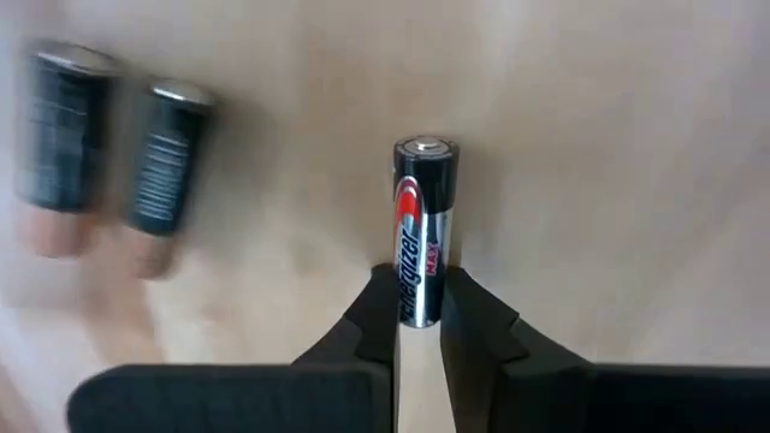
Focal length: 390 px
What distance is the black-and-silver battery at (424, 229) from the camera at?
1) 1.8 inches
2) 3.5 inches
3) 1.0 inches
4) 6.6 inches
2) 3.5 inches
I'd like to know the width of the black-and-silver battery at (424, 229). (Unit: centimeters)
1.3 centimeters
